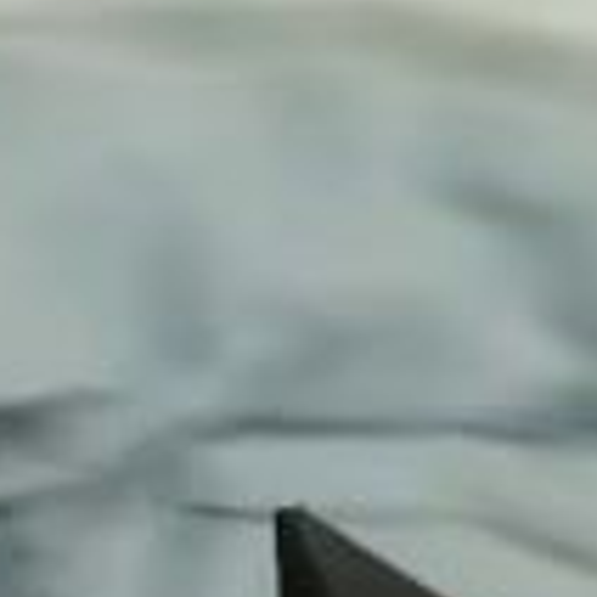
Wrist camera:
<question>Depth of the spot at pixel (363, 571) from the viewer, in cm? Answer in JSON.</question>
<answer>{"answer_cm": 17.2}</answer>
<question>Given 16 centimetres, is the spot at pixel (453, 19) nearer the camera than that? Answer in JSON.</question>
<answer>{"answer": false}</answer>
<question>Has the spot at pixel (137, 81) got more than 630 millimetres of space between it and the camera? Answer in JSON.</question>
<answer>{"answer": false}</answer>
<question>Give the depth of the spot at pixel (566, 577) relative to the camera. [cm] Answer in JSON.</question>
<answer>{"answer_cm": 35.9}</answer>
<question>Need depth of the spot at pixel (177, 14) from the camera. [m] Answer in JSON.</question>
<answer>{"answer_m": 0.381}</answer>
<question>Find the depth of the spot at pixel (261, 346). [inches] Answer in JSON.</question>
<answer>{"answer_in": 14.8}</answer>
